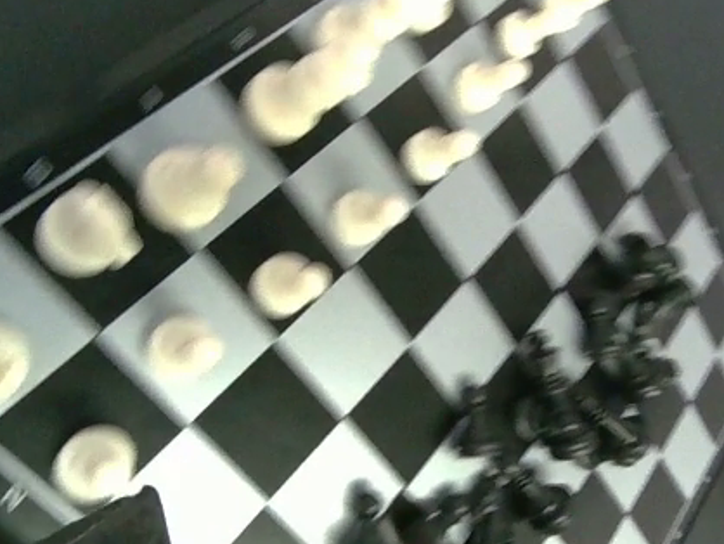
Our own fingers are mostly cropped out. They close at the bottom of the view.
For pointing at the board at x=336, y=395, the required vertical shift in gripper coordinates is down.
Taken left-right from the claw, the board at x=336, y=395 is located 4 cm to the left.
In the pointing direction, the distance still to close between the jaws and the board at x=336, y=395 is 9 cm.
